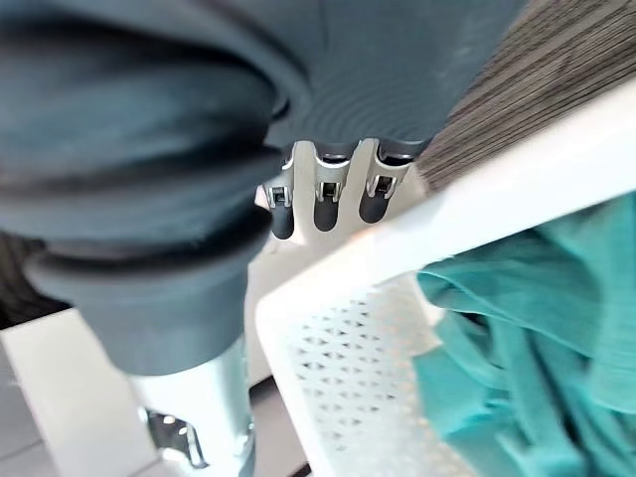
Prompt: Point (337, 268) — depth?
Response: Roughly 168 millimeters

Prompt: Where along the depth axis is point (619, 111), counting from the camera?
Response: Roughly 79 millimeters

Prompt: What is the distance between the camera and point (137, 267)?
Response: Roughly 49 millimeters

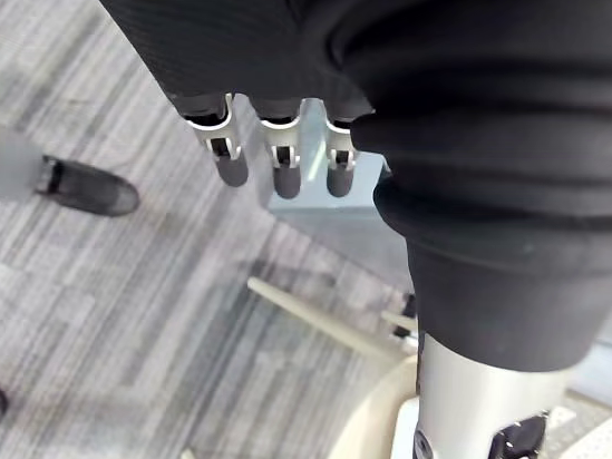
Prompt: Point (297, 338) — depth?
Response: Roughly 766 millimeters

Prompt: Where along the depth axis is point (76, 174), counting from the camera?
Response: Roughly 497 millimeters

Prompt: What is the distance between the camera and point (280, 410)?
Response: Roughly 755 millimeters

